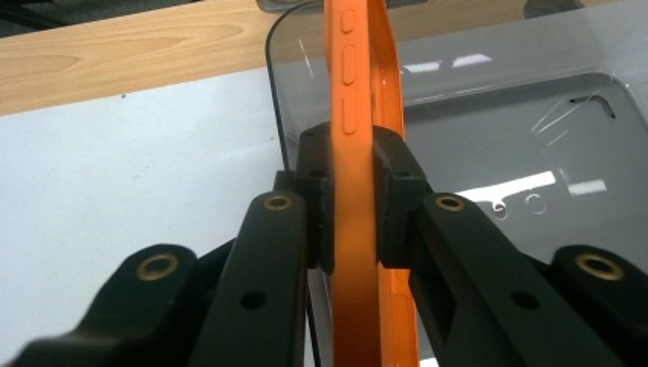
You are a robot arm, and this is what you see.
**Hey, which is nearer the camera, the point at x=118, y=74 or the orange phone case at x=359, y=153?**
orange phone case at x=359, y=153

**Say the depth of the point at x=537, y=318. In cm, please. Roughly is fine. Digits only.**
5

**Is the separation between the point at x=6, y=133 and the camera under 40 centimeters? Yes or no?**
Yes.

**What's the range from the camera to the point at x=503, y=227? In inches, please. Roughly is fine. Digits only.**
8

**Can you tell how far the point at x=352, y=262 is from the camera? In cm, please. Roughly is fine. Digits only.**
9

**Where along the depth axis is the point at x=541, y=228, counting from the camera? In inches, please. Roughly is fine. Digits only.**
8

